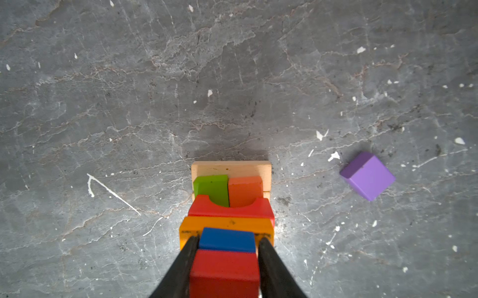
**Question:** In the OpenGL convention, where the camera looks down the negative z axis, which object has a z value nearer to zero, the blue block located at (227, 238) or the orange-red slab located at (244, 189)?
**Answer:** the blue block

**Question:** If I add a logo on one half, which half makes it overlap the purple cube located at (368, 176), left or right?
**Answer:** right

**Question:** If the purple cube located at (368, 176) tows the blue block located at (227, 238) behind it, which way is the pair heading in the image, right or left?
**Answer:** right

